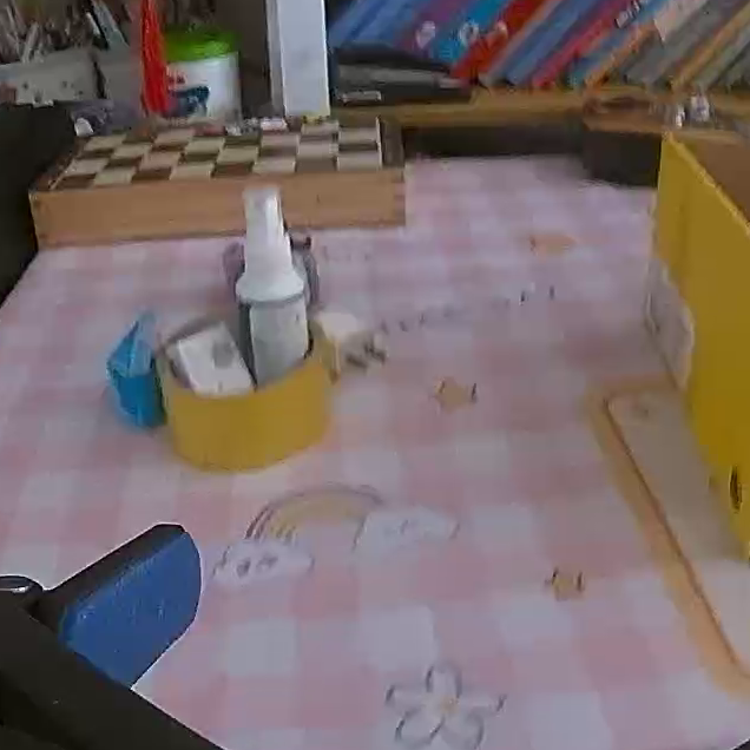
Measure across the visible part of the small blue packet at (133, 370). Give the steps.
Actual size ≈ 5.3 cm
Endpoints: (130, 325), (138, 428)
Size in pixels = √((138 - 130)² + (428 - 325)²) = 103 px
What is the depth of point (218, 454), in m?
0.398
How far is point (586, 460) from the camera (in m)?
0.416
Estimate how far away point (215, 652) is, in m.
0.308
